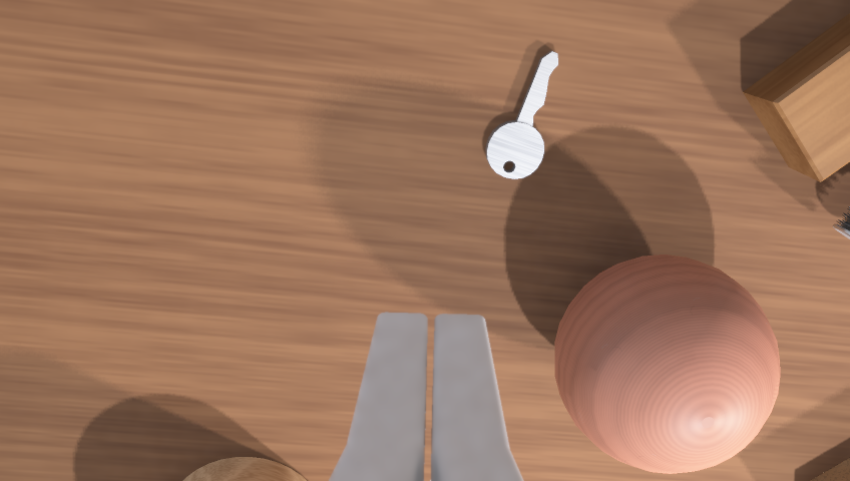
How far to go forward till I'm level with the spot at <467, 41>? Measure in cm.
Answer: 13.6 cm
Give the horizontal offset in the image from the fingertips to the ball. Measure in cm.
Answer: 6.4 cm right
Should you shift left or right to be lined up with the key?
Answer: Right
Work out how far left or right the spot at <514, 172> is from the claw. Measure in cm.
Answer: 2.5 cm right
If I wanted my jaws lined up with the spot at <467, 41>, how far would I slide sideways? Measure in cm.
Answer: 0.9 cm right
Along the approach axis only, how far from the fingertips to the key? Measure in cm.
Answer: 12.8 cm
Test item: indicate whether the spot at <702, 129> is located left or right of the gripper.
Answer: Right
